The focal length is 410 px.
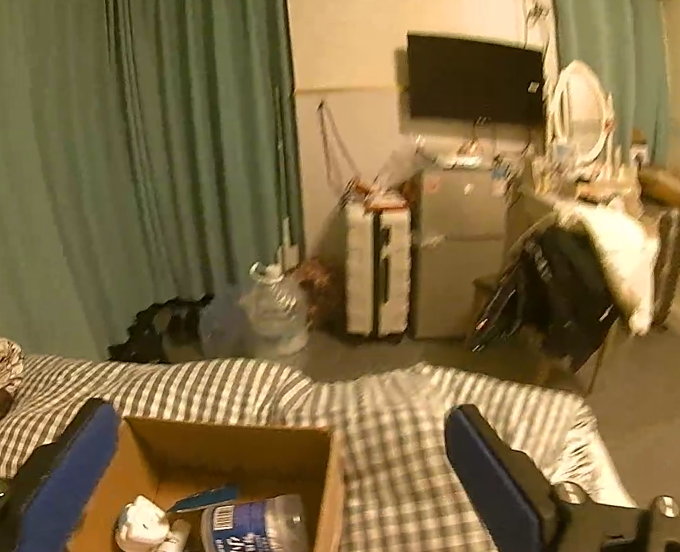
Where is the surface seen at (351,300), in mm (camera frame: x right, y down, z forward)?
(51, 107, 1826)

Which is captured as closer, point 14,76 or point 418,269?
point 14,76

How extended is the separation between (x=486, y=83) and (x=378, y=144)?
0.65 metres

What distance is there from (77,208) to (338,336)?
1354mm

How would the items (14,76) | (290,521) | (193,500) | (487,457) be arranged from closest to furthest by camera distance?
(487,457) < (290,521) < (193,500) < (14,76)

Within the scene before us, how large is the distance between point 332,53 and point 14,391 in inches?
76.57

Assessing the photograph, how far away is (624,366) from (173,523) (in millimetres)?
2036

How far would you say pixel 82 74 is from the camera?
1.45m

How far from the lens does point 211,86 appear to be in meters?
1.88

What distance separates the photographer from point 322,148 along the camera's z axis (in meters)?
2.00

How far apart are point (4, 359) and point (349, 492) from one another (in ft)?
1.80

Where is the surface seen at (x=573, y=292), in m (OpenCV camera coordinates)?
(0.645, 0.039, 0.988)

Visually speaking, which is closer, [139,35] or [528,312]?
[528,312]

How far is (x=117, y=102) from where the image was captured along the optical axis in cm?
180.7

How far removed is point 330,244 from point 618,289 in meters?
1.53

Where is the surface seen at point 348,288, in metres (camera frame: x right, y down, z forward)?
(0.038, 0.054, 1.812)

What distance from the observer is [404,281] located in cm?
178.7

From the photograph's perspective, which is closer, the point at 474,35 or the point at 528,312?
the point at 528,312

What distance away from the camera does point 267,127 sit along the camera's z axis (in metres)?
2.00

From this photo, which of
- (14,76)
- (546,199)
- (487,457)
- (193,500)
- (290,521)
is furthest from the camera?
(546,199)

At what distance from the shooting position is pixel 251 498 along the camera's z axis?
386 mm

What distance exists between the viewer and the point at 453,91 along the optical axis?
1.82 metres

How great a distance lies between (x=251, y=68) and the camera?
1861 millimetres
